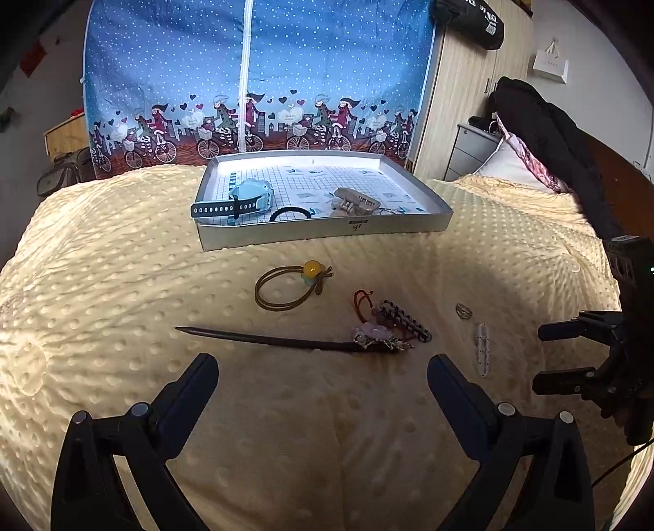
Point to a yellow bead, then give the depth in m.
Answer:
(312, 269), 0.234 m

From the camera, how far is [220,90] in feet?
2.168

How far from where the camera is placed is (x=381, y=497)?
9.4cm

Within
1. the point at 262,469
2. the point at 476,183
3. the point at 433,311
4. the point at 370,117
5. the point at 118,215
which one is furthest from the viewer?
the point at 370,117

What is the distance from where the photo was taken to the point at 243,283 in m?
0.226

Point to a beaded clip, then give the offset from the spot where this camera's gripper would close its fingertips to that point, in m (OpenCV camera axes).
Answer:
(403, 321), offset (0.072, -0.002, 0.086)

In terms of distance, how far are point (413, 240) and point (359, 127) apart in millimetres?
822

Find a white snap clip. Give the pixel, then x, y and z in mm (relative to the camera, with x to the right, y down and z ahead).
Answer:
(482,353), at (149, 65, 195)

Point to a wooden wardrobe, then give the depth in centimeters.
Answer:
[462,102], 89.0 centimeters

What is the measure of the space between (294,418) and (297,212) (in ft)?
0.875

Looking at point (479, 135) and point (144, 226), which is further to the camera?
point (479, 135)

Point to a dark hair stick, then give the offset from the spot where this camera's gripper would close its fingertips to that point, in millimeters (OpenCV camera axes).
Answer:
[266,339], offset (-44, 7, 56)

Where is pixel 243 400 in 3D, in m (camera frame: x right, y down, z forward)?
(-0.050, 0.073, 0.142)

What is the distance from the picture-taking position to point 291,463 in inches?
4.13

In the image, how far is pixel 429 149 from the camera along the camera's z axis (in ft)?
3.589

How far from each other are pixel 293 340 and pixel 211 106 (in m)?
0.957

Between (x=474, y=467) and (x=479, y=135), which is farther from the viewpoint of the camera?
(x=479, y=135)

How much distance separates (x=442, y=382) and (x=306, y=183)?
15.00 inches

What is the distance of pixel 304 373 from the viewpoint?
6.61 inches

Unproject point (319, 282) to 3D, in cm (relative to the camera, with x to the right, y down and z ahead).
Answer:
(-0.4, -0.2, 24.0)

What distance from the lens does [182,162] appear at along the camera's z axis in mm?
850

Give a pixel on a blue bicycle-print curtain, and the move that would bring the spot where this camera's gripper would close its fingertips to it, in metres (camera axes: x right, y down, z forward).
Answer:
(254, 82), offset (-0.254, -0.778, 0.542)

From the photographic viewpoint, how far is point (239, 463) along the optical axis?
99 mm
